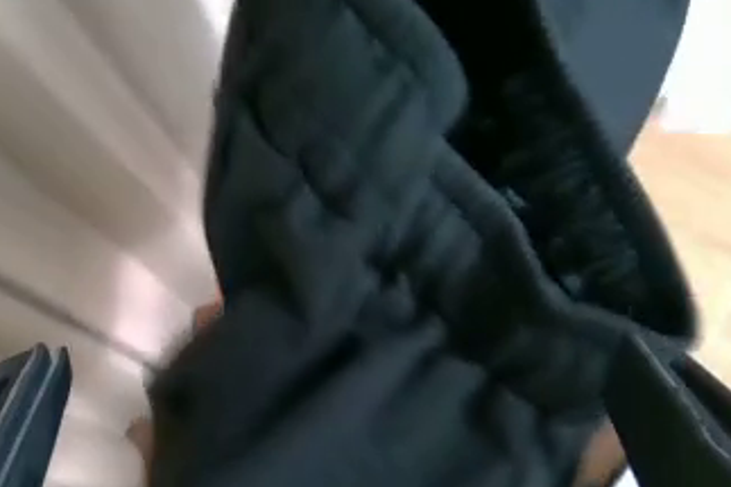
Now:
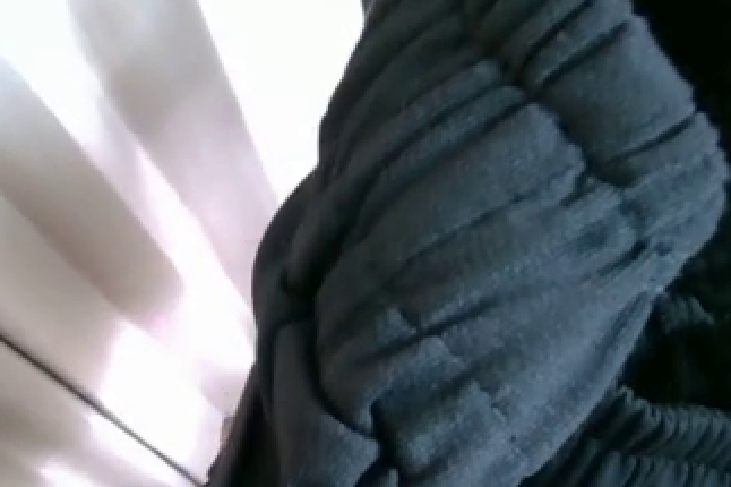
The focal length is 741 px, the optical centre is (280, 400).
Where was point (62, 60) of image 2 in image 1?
out of view
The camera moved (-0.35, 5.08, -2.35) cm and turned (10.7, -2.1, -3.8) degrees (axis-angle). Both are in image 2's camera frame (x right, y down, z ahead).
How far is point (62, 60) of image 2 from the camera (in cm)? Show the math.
In image 1: out of view, so can't triangulate
Estimated depth ≈ 78.1 cm
